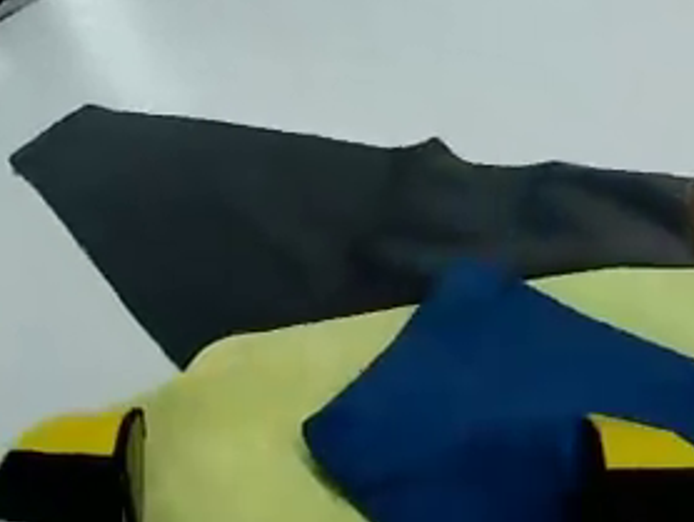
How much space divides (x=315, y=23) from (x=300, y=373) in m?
0.339

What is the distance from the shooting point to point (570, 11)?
0.329 meters

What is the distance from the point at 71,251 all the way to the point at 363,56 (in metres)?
0.229

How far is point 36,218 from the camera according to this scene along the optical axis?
0.968ft

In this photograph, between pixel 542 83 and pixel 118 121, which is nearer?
pixel 542 83

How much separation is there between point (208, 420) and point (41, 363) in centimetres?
10.1

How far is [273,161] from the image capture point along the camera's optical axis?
27.2 centimetres

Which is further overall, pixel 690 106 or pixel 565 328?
pixel 690 106

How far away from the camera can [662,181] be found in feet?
0.612

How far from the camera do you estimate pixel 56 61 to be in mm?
562

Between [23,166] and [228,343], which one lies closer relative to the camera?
[228,343]

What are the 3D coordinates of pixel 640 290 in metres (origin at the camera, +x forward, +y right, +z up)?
(0.157, 0.097, -0.013)

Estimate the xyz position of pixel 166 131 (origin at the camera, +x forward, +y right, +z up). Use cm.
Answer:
(33.0, -12.1, 8.4)

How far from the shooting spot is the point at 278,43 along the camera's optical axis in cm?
39.7

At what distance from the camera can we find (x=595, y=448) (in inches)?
3.83

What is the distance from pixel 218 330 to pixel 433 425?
9.2cm

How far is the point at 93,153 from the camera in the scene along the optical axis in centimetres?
33.5

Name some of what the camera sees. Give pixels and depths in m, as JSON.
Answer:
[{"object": "blue sleeve", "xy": [485, 413], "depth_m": 0.146}]
